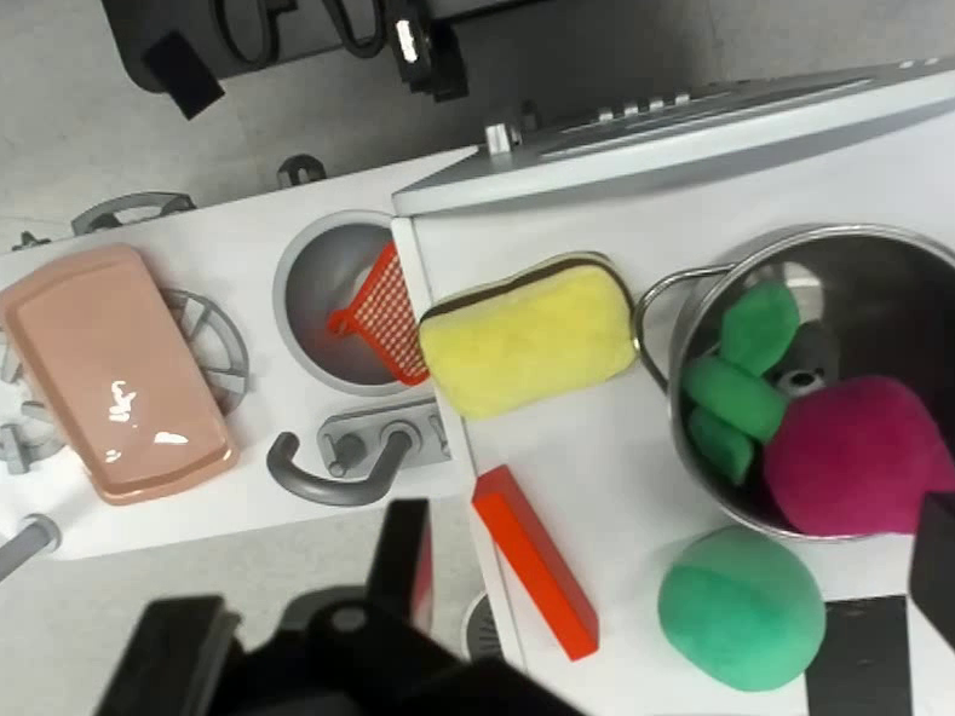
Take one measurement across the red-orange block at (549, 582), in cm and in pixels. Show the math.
Physical size ≈ 9.4 cm
Endpoints: (483, 475), (593, 653)
Size in pixels = sqrt((593 - 483)^2 + (653 - 475)^2) = 209 px
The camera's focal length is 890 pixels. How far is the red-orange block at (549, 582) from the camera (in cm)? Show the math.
Distance = focal length * physical size / size in pixels = 890 * 9.4 / 209 = 40.0 cm
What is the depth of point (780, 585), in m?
0.359
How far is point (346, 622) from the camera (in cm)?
11.3
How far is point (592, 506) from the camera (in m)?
0.405
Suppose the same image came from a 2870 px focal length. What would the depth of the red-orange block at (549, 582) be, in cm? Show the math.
Distance = focal length * physical size / size in pixels = 2870 * 9.4 / 209 = 129.1 cm
